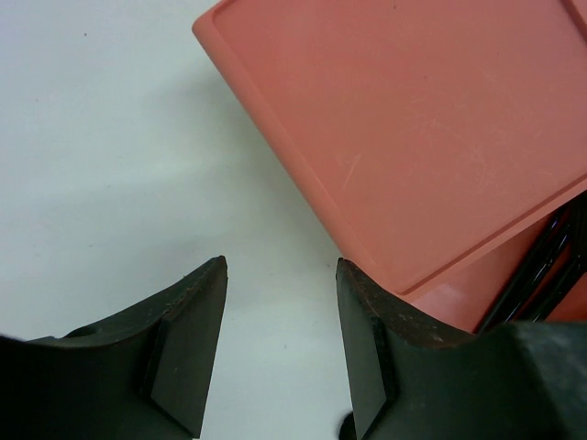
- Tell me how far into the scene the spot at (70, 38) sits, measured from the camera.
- 0.346 m
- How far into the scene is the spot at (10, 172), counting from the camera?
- 0.359 m
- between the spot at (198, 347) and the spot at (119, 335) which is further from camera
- the spot at (198, 347)
